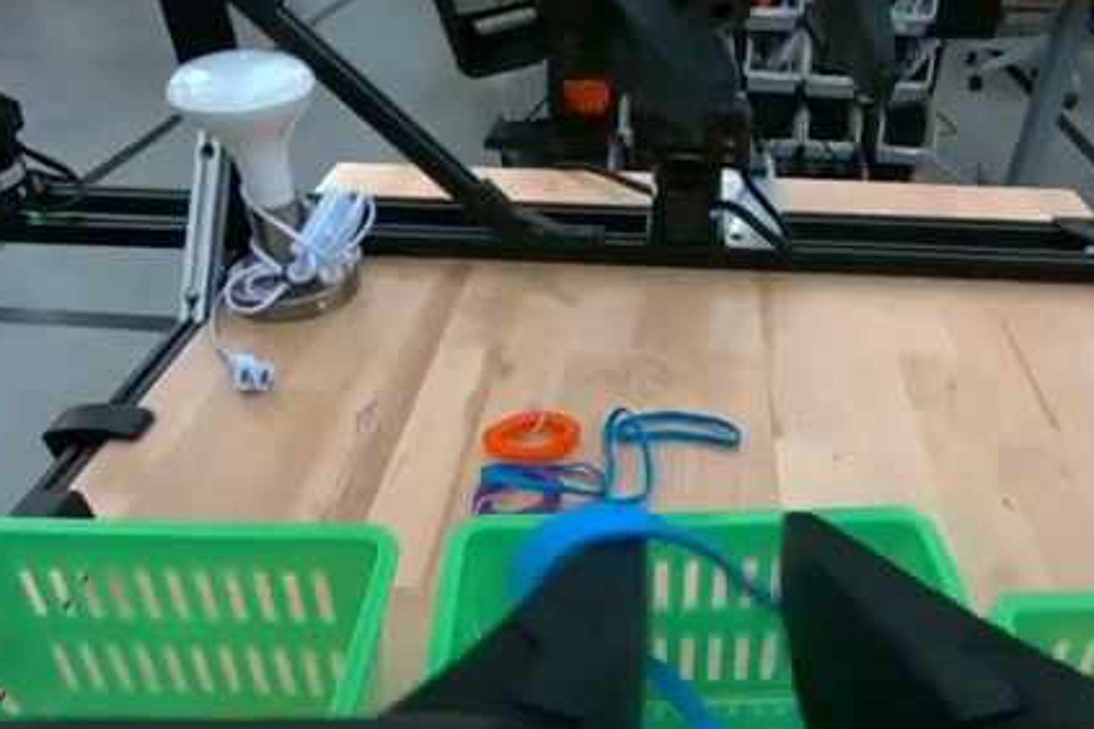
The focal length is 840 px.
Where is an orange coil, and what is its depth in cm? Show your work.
Position in the image: (549, 425)
Edges: (484, 436), (578, 436)
Span in pixels = 578 - 484 = 94 px
Physical span ≈ 5.8 cm
Distance from the camera = focal length · physical span / span in pixels = 840 · 5.8 / 94 = 51.8 cm
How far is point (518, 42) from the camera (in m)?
0.277
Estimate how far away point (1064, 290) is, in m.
0.664
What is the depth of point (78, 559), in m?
0.193
